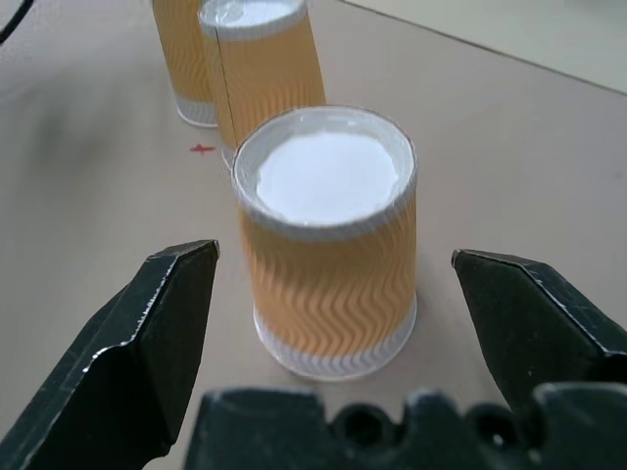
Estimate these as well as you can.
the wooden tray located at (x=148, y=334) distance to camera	Not visible.
larger camera distance the point at (x=73, y=159) or the cup located at (x=330, y=241)	The point at (x=73, y=159).
